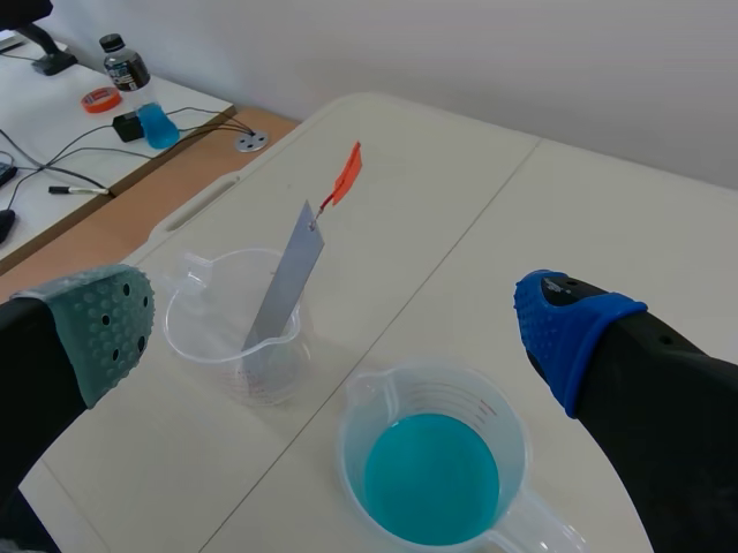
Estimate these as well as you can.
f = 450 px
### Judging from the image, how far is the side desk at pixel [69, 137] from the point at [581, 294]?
~1245 mm

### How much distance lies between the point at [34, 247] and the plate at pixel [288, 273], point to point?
~772 mm

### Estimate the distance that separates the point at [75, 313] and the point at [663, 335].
~108 mm

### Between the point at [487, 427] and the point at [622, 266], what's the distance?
~214 mm

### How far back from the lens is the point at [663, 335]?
~78 mm

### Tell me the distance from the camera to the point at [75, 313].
~86 mm

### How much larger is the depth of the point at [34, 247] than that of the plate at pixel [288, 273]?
~517 mm

